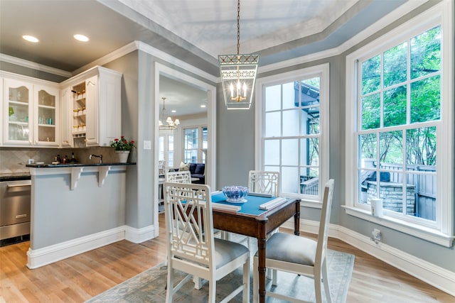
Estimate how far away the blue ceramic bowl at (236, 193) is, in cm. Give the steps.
Edge pixels: (221, 191), (248, 191)
Real size ≈ 23.3 cm
Size in pixels = 248 - 221 = 27 px
Focal length ≈ 220 px
Depth = focal length × real size / size in pixels = 220 × 23.3 / 27 = 189.9 cm
